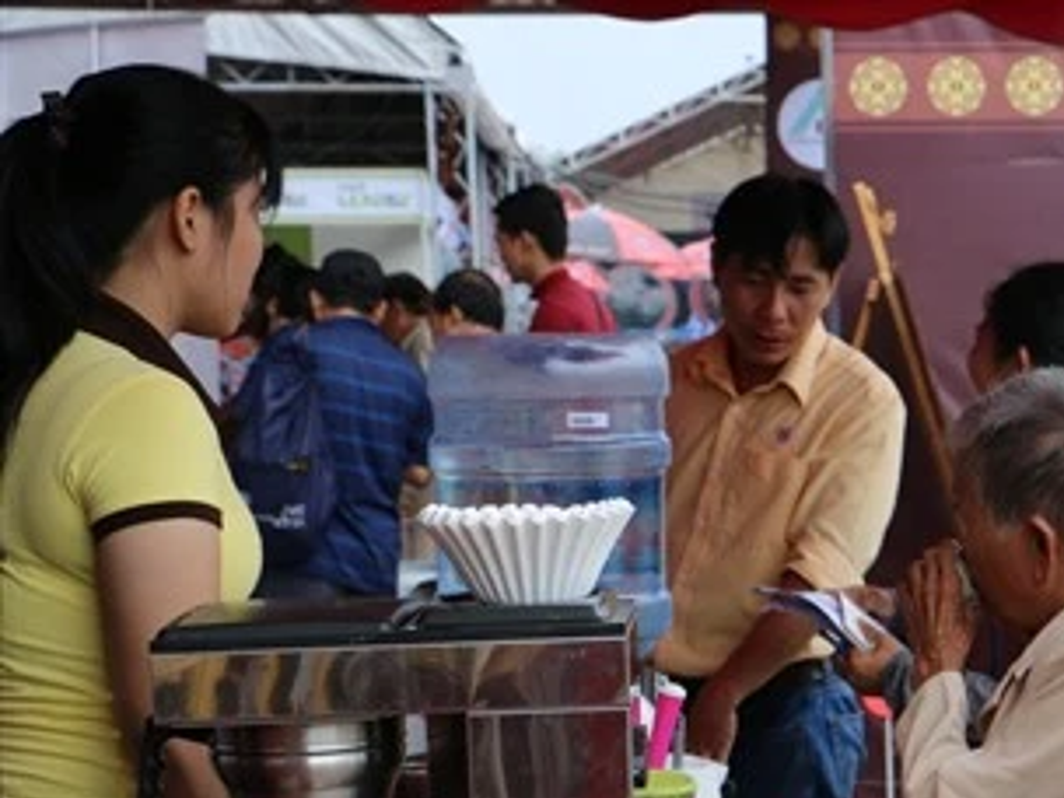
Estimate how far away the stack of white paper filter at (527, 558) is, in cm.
202.9
